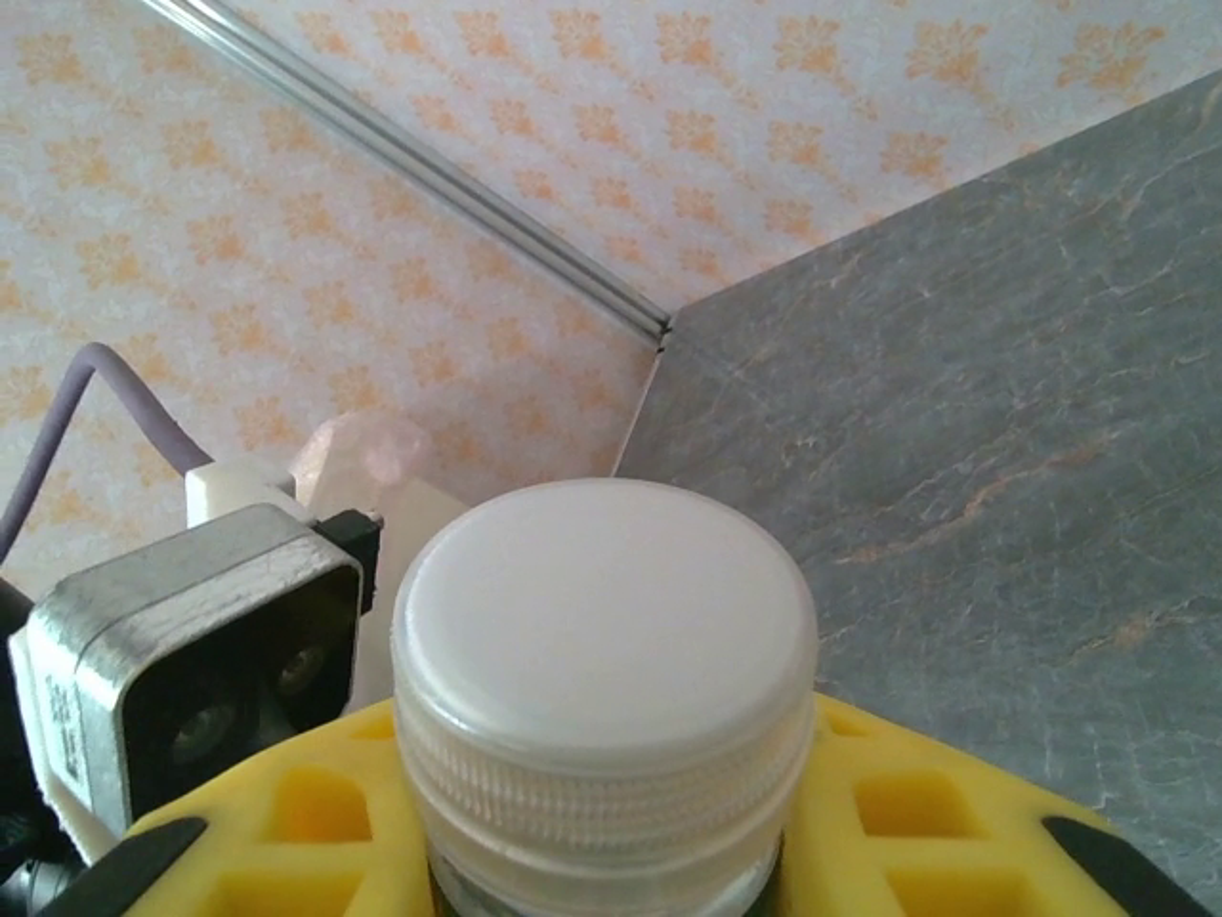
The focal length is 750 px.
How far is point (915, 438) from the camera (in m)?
0.492
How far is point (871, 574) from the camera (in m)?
0.469
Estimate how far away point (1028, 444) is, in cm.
41.9
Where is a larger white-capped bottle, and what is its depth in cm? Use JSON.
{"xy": [604, 648], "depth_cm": 6.3}
